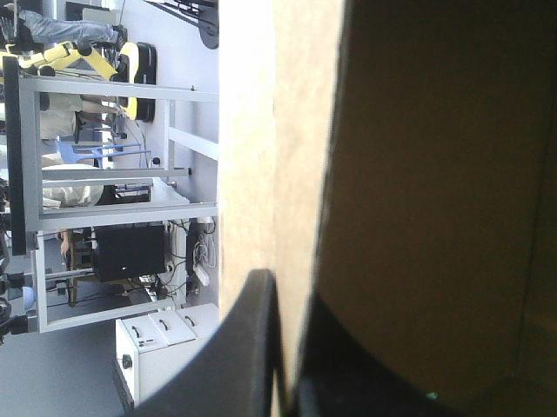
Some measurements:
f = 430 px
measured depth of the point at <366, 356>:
3.0 inches
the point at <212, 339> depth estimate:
3.3 inches
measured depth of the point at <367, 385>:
2.6 inches
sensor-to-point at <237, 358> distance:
3.0 inches
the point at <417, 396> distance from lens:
2.4 inches
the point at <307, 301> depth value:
3.2 inches
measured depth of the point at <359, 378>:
2.7 inches
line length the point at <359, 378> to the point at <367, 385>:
0.1 inches
